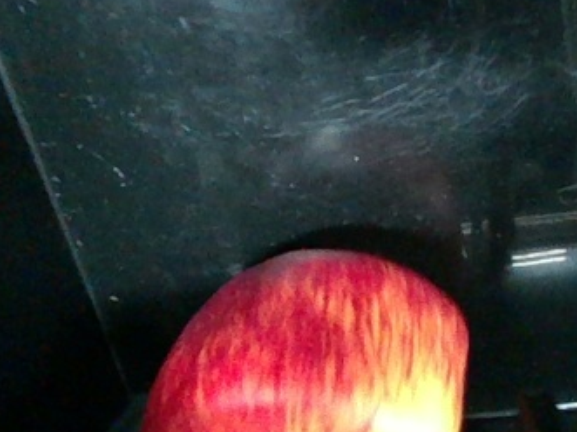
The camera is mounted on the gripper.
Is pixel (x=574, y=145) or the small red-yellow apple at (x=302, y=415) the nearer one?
The small red-yellow apple at (x=302, y=415).

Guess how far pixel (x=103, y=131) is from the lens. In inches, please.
Close to 6.8 inches.

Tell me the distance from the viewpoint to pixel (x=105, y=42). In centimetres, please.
Close to 16.0 centimetres.

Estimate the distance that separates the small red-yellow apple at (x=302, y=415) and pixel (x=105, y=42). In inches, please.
Somewhere around 3.7 inches.

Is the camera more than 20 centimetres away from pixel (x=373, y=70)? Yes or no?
no

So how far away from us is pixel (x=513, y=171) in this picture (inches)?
6.2 inches from the camera.

